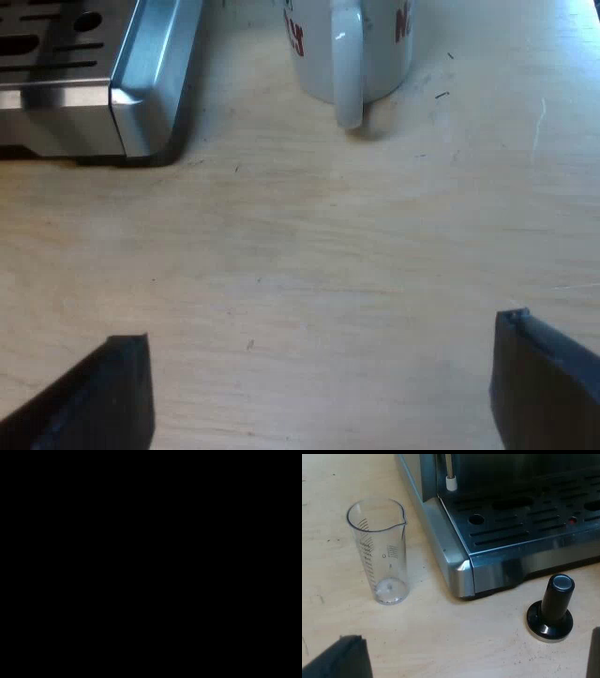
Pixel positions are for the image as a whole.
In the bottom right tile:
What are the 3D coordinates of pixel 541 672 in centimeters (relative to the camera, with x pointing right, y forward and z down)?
(8.9, 35.4, 10.5)

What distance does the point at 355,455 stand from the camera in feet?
2.058

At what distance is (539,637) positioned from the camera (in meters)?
0.377

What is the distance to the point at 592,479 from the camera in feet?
1.612

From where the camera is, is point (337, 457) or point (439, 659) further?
point (337, 457)

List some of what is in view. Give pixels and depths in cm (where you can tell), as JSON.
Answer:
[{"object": "drip tray", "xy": [555, 513], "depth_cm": 44.0}, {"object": "measuring glass", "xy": [376, 551]}, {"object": "desk", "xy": [310, 483], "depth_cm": 57.1}, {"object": "tamper", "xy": [549, 616], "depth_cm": 36.5}, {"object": "coffee machine", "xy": [513, 559], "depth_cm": 39.1}]

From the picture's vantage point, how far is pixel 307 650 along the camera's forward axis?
1.224ft

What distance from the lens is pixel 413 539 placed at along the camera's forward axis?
1.596 feet

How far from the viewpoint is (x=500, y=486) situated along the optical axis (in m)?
0.475

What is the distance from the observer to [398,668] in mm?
358

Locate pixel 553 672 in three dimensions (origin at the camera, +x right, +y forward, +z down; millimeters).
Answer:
(101, 353, 106)

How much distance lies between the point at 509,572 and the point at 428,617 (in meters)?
0.102

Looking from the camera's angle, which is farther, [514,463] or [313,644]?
[514,463]

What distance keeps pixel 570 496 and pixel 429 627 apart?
0.807ft

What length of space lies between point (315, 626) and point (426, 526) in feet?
0.561

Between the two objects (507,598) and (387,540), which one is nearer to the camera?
(387,540)

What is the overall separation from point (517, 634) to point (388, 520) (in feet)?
0.592

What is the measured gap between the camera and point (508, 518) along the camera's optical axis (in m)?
0.433
